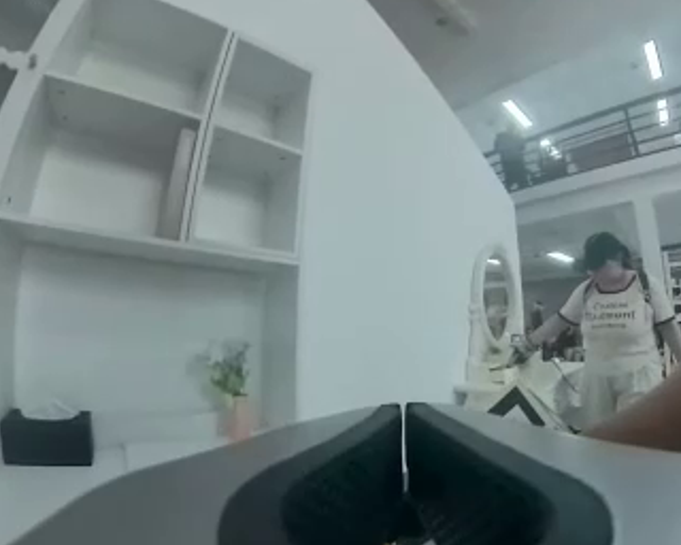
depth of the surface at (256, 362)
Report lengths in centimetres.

101.1 centimetres

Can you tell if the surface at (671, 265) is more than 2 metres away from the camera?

Yep

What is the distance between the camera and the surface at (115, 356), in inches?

31.2 inches

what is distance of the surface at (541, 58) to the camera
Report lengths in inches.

144.7 inches

